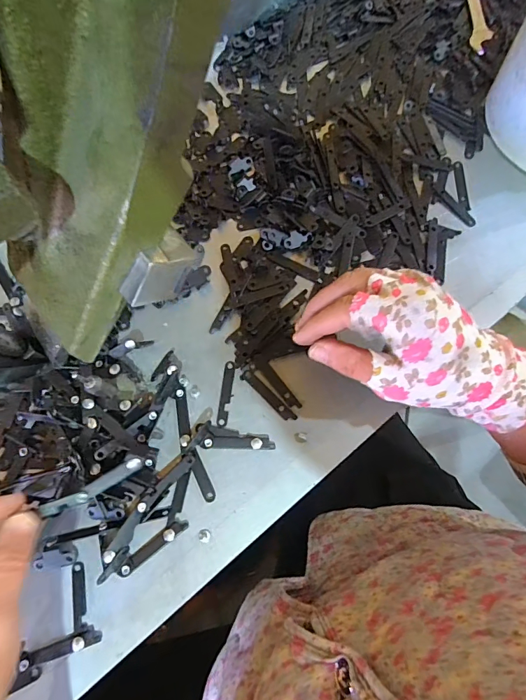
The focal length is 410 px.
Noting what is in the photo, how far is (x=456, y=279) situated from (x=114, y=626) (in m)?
0.375

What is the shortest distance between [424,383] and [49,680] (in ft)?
1.041

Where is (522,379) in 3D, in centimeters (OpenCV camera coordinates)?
(16.0, 1.8, 25.4)

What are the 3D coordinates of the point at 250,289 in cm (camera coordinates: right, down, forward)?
(-1.0, -5.1, 34.9)

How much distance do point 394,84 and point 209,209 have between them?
0.759ft

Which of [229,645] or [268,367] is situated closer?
[268,367]

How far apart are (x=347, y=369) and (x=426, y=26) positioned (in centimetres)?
39.9

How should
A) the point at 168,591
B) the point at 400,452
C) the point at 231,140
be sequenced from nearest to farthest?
1. the point at 168,591
2. the point at 231,140
3. the point at 400,452

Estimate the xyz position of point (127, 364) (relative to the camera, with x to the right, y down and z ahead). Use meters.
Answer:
(-0.109, 0.012, 0.333)

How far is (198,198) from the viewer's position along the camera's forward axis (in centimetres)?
37.8

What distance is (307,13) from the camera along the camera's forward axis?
0.437 metres

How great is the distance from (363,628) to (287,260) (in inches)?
10.79

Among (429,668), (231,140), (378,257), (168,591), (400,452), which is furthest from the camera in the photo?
(400,452)

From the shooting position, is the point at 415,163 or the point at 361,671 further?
the point at 415,163

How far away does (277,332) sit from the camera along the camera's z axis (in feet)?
1.109

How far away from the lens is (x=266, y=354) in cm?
33.5

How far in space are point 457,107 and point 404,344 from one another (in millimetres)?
303

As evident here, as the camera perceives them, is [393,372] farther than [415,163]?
No

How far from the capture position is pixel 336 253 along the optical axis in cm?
35.8

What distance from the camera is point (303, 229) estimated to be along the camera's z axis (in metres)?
0.361

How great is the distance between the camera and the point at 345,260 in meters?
0.357

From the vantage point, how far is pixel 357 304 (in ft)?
0.800

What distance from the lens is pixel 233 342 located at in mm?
339
